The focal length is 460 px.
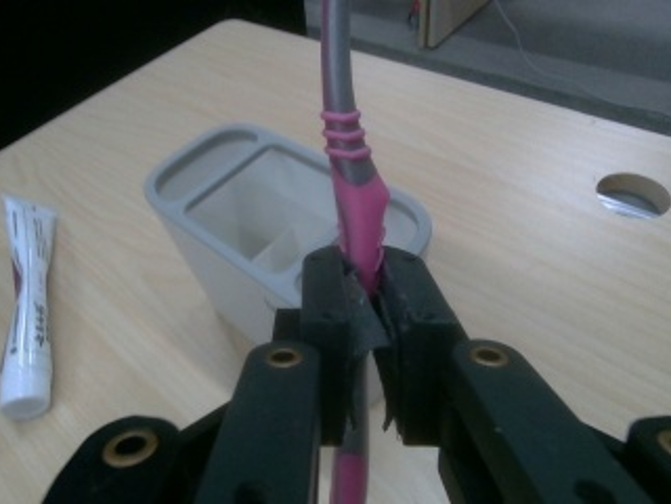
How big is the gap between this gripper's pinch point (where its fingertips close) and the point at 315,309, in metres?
0.03

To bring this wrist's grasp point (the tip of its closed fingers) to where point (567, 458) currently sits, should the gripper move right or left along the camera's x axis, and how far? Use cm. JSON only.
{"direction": "right", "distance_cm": 2.2}

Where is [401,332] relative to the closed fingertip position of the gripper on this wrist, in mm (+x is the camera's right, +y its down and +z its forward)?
(7, 7, -34)

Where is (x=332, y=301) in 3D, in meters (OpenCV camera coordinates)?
(-0.001, 0.009, 0.082)

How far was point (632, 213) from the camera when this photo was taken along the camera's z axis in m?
0.35

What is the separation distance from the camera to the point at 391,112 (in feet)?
1.48

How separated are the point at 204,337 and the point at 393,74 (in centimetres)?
34.8

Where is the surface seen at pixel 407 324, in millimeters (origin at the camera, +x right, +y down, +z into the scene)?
(12, 12, 77)

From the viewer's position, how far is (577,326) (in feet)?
0.95

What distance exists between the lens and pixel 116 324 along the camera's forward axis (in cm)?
32.2

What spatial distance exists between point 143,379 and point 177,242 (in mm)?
106

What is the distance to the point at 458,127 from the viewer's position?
0.43 meters

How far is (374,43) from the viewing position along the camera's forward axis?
1815 mm

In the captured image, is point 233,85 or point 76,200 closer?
point 76,200

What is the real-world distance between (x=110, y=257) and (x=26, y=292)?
0.07 metres

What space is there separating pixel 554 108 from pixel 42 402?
0.47 m

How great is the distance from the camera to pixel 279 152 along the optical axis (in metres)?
0.26

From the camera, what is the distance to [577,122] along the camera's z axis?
0.41 meters

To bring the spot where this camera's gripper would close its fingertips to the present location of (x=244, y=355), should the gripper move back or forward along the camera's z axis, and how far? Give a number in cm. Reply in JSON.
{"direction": "forward", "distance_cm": 18.4}

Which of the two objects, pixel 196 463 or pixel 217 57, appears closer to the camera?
pixel 196 463

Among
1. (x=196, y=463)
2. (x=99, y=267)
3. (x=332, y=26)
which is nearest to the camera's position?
(x=196, y=463)

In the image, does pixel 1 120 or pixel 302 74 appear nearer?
pixel 302 74

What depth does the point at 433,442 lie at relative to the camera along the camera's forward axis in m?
0.08

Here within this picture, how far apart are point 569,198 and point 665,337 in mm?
122

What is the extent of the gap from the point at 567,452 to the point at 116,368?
12.08 inches

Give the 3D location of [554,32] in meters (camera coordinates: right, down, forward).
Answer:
(0.818, -0.820, 1.730)

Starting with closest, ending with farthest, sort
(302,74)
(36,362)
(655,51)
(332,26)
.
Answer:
(332,26) → (36,362) → (302,74) → (655,51)
